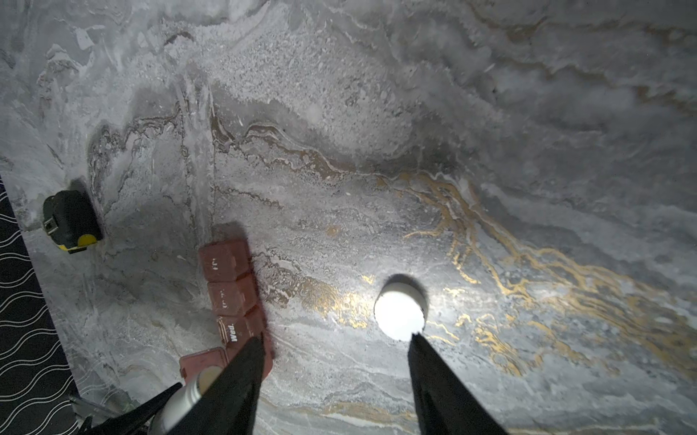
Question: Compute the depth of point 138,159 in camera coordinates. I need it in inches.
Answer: 10.2 in

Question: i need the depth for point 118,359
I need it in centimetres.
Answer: 38.9 cm

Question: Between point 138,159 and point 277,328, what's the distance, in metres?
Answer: 0.222 m

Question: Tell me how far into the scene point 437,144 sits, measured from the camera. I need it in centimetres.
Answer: 13.2 cm

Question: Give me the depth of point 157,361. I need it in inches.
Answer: 13.0 in

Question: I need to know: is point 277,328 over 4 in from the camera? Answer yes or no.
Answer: yes

